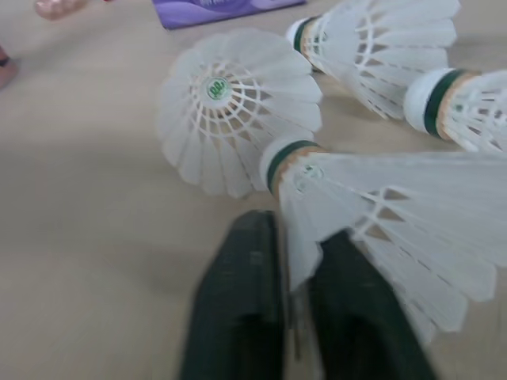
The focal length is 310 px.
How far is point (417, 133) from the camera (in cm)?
13.7
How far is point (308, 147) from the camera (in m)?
0.109
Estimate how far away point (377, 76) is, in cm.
14.9
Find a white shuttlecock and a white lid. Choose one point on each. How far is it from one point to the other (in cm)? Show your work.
White shuttlecock: pixel (242, 90), depth ≈ 13.5 cm
White lid: pixel (420, 91), depth ≈ 12.3 cm
Offset across the image ≈ 7.1 cm
Depth offset = 13.5 - 12.3 = 1.2 cm
Straight-line distance = √(offset across the image² + depth offset²) = √(7.1² + 1.2²) = 7.2 cm
